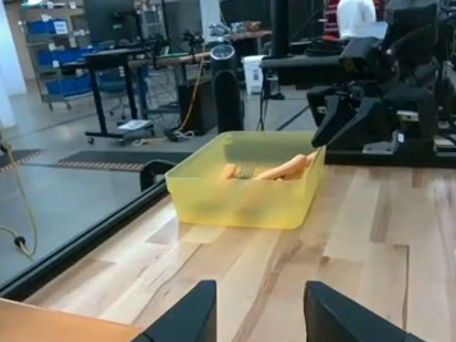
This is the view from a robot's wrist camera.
Camera view: the yellow tray at [215, 201] left or right of the gripper? left
depth from camera for the yellow tray at [215, 201] 52.8 cm
